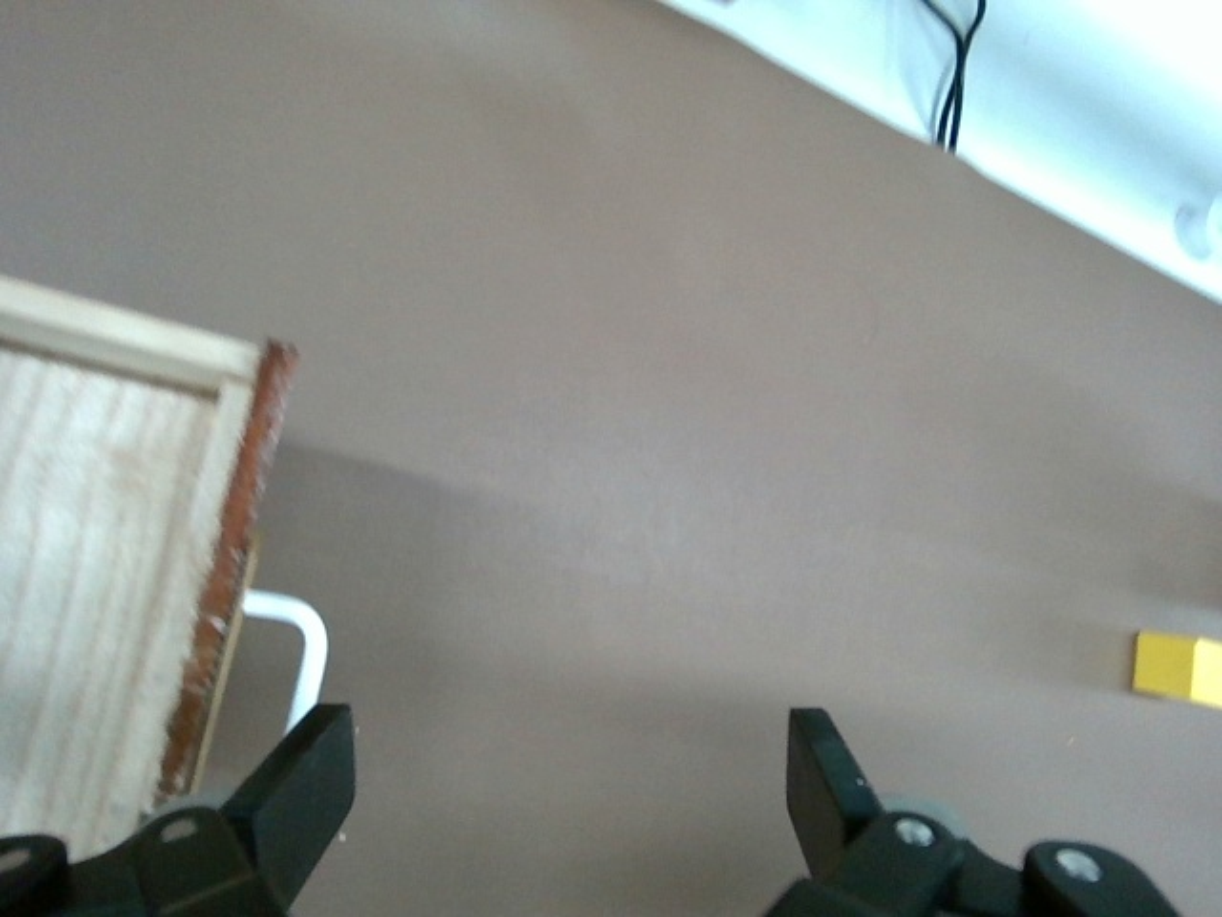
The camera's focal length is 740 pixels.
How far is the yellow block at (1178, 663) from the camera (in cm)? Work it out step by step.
Actual size: about 5.5 cm
Opposite edges: (1175, 699), (1182, 634)
Size in the image = sqrt((1182 - 1175)^2 + (699 - 634)^2) = 65 px
Distance = focal length * actual size / size in the image = 740 * 5.5 / 65 = 62.6 cm
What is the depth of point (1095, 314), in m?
0.67
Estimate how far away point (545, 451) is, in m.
0.45
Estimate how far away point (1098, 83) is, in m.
0.69
